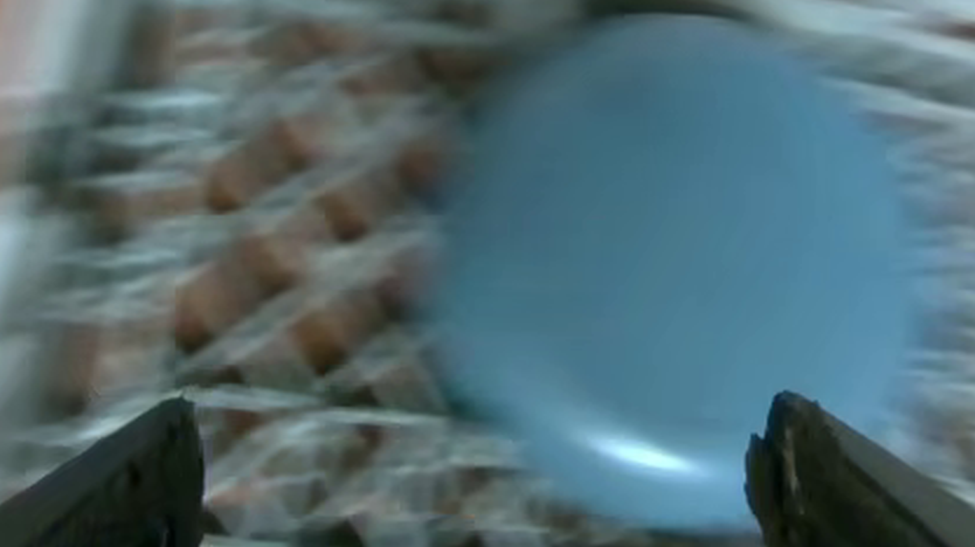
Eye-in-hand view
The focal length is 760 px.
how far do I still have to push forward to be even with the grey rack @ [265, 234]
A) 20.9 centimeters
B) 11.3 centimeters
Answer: A
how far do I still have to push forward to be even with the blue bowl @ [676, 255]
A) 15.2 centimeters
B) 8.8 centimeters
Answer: A
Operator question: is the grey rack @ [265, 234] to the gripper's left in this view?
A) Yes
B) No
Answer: A
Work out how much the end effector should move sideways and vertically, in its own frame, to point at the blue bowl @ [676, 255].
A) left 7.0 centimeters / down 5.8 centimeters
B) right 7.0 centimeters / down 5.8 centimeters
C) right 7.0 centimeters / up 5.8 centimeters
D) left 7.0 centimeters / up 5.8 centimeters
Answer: B
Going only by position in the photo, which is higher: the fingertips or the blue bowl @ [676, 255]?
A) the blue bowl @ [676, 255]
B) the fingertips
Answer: A
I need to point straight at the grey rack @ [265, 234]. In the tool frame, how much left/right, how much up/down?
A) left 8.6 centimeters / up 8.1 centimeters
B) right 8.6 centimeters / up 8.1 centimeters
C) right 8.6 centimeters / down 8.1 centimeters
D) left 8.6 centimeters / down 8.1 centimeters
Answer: D
